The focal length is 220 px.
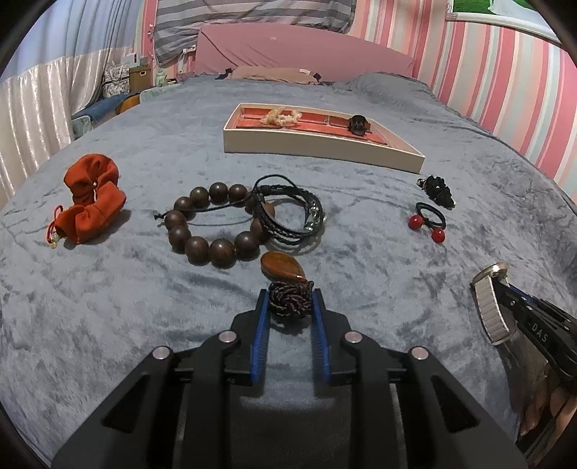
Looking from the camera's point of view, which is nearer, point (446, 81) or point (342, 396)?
point (342, 396)

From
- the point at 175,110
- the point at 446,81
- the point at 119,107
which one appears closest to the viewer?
the point at 175,110

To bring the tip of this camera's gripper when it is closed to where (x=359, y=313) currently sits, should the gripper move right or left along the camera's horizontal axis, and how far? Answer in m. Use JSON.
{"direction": "right", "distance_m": 0.047}

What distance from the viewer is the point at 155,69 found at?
139.5 cm

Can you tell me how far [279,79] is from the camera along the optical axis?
53.24 inches

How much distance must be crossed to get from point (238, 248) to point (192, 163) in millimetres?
172

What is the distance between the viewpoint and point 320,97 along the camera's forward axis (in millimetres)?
848

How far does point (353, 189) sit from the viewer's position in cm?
24.8

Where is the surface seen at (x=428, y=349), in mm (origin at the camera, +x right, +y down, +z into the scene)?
(95, 77, 116)

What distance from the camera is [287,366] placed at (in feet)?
0.35

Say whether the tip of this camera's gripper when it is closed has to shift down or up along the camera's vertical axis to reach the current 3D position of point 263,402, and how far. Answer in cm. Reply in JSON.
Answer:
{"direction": "down", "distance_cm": 4.9}

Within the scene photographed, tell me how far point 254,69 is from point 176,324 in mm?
1919

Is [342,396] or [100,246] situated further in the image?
[100,246]

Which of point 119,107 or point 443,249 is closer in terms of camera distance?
point 443,249

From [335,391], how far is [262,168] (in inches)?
9.54

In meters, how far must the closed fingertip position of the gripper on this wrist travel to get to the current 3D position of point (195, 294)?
0.06

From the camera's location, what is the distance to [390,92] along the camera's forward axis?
1059 millimetres

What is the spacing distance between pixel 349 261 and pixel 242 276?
0.08 meters

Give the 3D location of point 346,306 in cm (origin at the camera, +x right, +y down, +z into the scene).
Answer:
(3.8, 4.6, 14.1)

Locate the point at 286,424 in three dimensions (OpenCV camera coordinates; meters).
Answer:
(-0.002, 0.093, 0.081)

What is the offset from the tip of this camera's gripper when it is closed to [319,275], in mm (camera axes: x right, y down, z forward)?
(22, -7, 29)

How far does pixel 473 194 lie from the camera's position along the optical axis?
325mm

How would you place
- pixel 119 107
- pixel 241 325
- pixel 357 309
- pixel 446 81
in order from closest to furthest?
pixel 241 325, pixel 357 309, pixel 446 81, pixel 119 107

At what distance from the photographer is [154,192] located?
20.9cm

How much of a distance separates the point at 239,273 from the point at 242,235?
0.03 m

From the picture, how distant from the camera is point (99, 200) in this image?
147 millimetres

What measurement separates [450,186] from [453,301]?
0.29m
